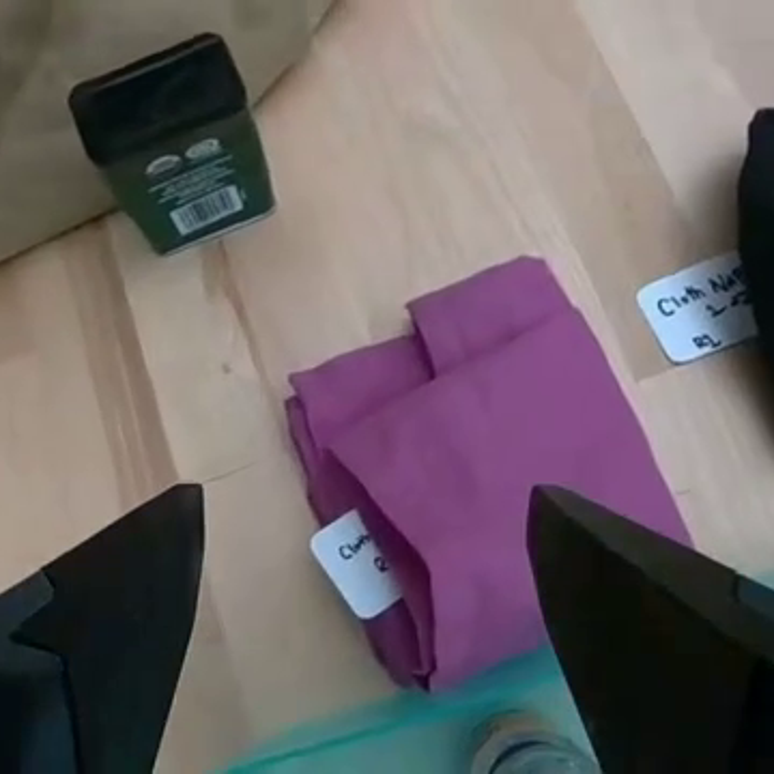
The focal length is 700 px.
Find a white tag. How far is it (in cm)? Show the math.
Location: (351, 560)
Edges: (331, 525), (380, 611)
Size in pixels = sqrt((380 - 331)**2 + (611 - 525)**2) = 99 px
Real size ~ 3.4 cm
Depth = focal length * real size / size in pixels = 700 * 3.4 / 99 = 24.0 cm
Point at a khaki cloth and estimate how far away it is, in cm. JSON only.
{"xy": [7, 185], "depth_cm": 29.7}
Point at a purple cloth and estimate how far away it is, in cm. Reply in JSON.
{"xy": [471, 411], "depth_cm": 24.1}
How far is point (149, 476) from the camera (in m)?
0.29
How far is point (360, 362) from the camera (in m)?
0.27
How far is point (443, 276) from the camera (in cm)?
29.4
